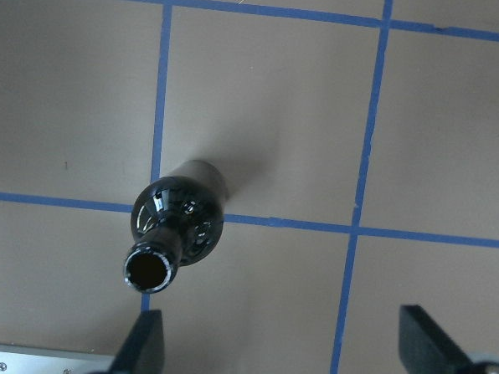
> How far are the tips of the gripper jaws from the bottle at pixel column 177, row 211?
around 143 millimeters
